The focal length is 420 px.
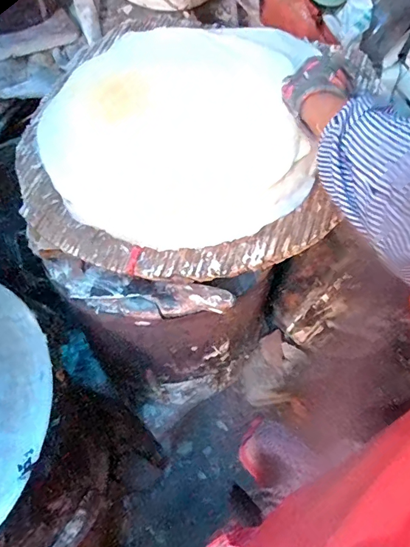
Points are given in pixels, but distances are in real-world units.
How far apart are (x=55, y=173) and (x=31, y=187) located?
0.185ft

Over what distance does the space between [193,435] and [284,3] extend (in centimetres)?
109.8

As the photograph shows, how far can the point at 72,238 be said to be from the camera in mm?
563

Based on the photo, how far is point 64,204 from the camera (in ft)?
1.883

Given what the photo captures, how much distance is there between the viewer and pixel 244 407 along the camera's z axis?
125.7cm

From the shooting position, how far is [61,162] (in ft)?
1.876

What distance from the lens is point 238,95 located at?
1.940 feet

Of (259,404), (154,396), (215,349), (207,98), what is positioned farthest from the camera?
(259,404)

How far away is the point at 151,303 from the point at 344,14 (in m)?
0.758

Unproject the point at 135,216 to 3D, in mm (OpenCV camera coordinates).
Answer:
(-91, -74, 555)

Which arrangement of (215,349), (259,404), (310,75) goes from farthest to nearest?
1. (259,404)
2. (215,349)
3. (310,75)

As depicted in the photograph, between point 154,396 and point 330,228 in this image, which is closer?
point 330,228

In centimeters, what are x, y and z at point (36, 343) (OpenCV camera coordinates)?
(-19.8, 8.2, 49.7)

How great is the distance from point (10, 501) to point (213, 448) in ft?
2.926

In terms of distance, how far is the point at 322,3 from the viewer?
2.922ft

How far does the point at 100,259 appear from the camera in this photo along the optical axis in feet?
1.787

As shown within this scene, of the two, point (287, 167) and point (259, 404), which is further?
point (259, 404)

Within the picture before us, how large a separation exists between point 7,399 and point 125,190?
291 millimetres

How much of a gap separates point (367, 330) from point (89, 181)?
0.551 m

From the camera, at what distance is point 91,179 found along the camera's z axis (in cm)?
56.6

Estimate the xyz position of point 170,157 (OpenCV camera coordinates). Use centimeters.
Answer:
(-4.8, -16.1, 59.1)

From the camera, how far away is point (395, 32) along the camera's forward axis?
35.31 inches
